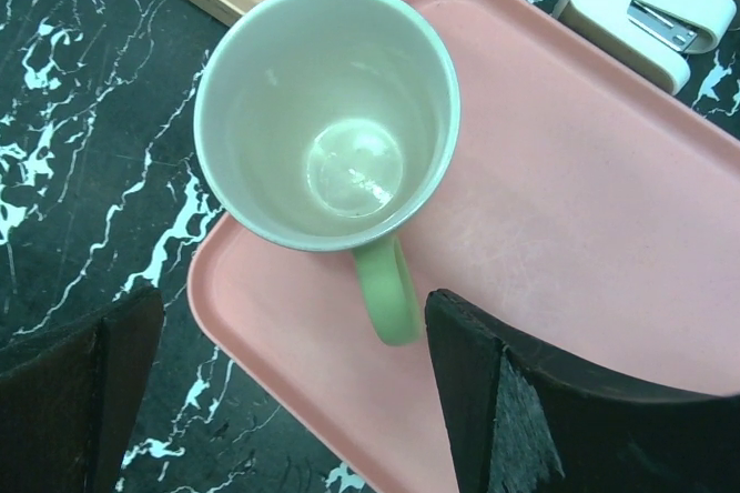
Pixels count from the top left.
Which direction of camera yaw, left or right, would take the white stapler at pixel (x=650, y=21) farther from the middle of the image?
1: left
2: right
1
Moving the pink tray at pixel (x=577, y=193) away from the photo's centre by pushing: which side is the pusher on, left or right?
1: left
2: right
1
